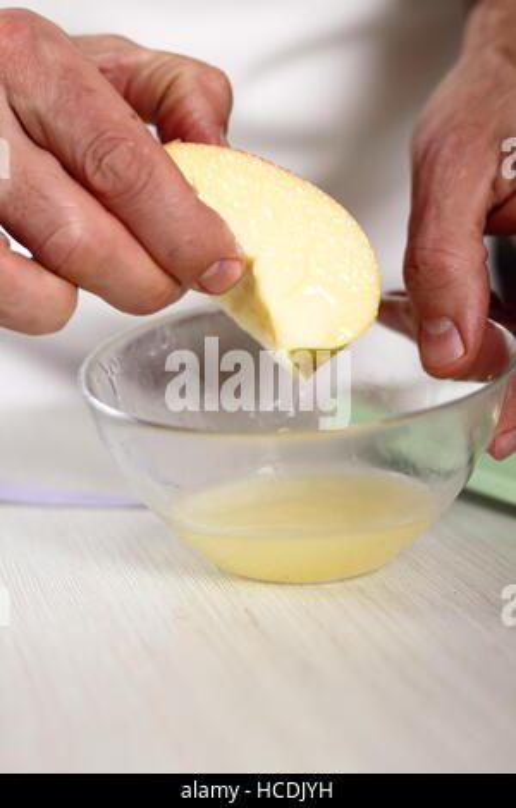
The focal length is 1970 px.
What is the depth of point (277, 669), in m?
0.505
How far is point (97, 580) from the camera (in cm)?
55.9
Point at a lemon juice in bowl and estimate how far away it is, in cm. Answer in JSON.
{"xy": [305, 525], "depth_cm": 54.0}
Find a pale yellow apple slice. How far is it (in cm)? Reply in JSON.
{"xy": [286, 251], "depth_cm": 53.0}
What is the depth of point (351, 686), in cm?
49.6
